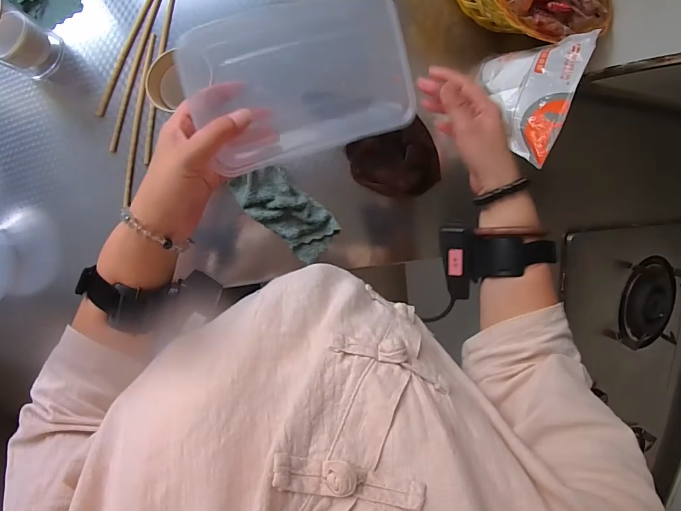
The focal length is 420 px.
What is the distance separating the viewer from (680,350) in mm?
667

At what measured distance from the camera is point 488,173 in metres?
0.351

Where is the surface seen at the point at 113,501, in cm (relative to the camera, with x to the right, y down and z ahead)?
(-10.8, 11.1, 15.1)

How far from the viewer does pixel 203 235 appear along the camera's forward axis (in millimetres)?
673

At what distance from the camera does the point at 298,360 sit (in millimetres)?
241

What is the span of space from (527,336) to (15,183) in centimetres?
62.2

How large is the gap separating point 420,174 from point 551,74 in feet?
0.677

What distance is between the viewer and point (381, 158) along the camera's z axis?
1.668ft

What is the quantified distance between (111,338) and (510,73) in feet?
1.658

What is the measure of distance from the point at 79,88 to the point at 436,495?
0.564 meters

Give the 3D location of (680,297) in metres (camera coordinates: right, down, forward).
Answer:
(0.680, 0.067, 0.640)

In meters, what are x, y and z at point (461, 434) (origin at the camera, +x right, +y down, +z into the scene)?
(0.066, 0.097, 0.210)

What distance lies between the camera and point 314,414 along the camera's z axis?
0.650 feet

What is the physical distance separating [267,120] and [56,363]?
0.840ft

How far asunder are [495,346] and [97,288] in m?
0.338

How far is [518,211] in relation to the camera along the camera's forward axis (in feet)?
1.157

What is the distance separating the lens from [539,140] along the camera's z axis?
415mm

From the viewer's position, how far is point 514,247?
35.7cm
